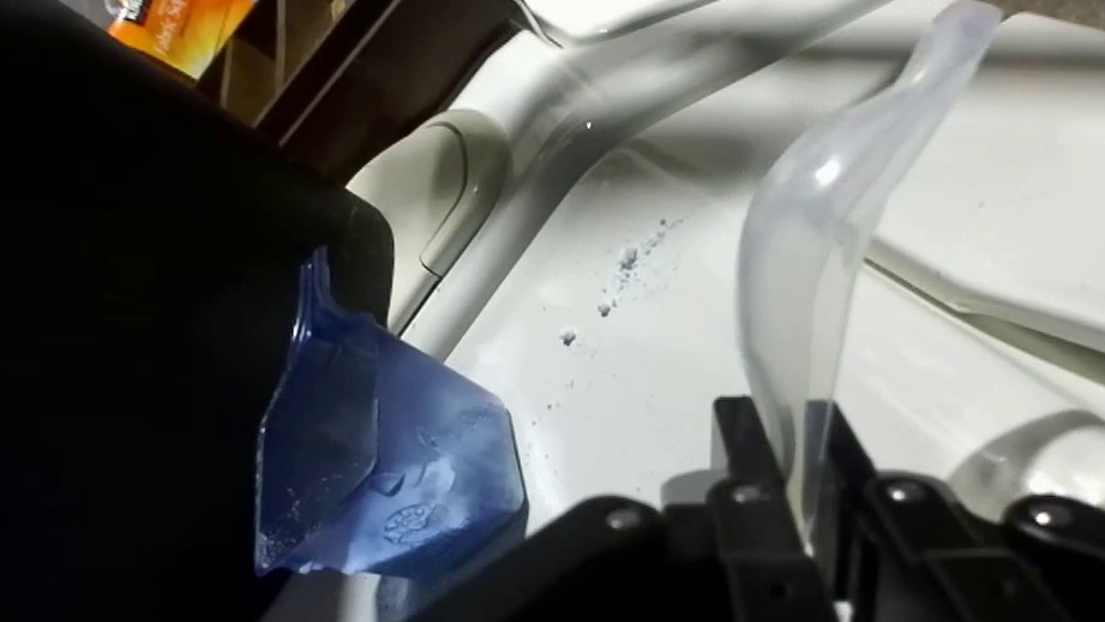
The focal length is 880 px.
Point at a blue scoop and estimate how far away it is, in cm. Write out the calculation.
Pixel: (450, 466)
Edge pixels: (266, 412), (511, 421)
Size in pixels = sqrt((511 - 266)**2 + (421 - 412)**2) = 245 px
True size ~ 8.5 cm
Distance = focal length * true size / size in pixels = 880 * 8.5 / 245 = 30.5 cm
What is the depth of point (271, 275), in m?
0.387
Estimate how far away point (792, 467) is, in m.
0.159
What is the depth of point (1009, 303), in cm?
22.5
